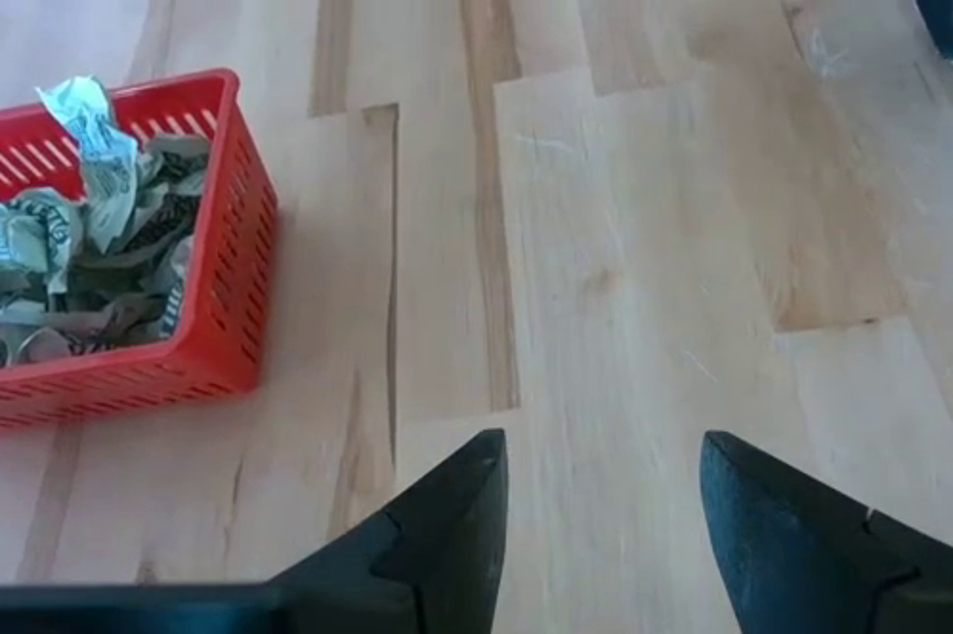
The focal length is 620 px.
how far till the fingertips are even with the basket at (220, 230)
about 10.1 cm
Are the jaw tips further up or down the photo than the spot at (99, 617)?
up
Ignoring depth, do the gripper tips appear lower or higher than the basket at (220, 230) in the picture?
lower
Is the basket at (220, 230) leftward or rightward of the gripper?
left
